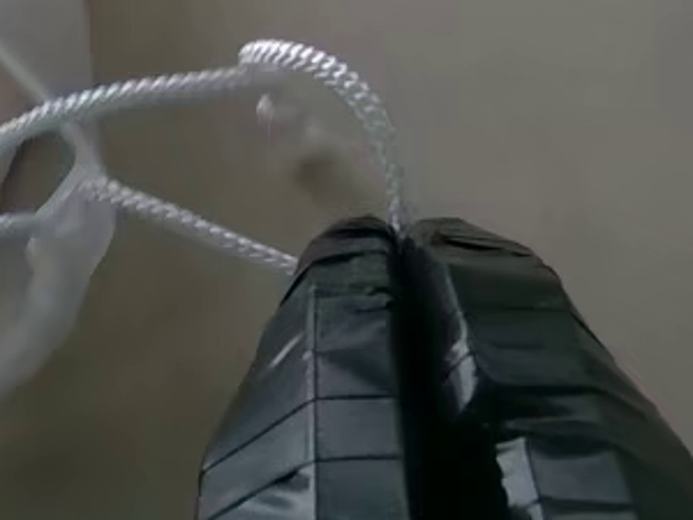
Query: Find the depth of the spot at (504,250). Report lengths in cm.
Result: The spot at (504,250) sits about 8.3 centimetres away.
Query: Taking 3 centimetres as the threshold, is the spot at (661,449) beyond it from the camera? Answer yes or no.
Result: Yes
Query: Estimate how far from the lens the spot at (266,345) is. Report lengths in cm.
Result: I'd estimate 7.7 centimetres.
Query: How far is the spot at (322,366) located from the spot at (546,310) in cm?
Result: It's about 1.8 centimetres.
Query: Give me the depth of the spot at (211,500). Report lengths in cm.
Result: About 6.2 centimetres from the camera.
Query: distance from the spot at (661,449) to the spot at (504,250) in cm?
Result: approx 2.4 centimetres
